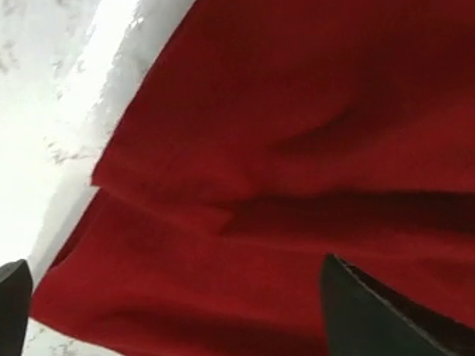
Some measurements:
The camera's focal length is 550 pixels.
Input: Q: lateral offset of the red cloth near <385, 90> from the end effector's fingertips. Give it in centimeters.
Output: 6.8 cm to the right
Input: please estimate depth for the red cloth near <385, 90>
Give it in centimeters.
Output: 17.6 cm
